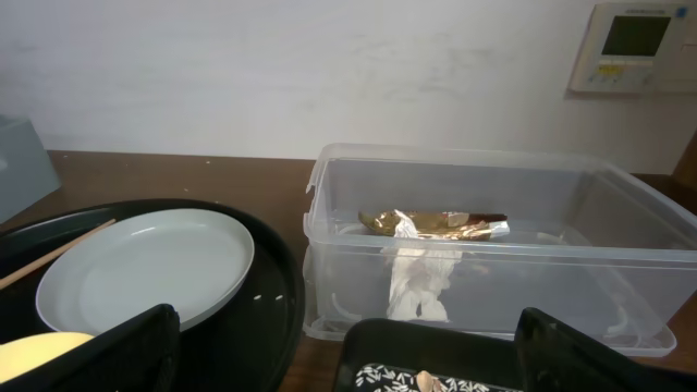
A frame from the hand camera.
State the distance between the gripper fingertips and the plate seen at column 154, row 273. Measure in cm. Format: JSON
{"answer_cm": 32.3}
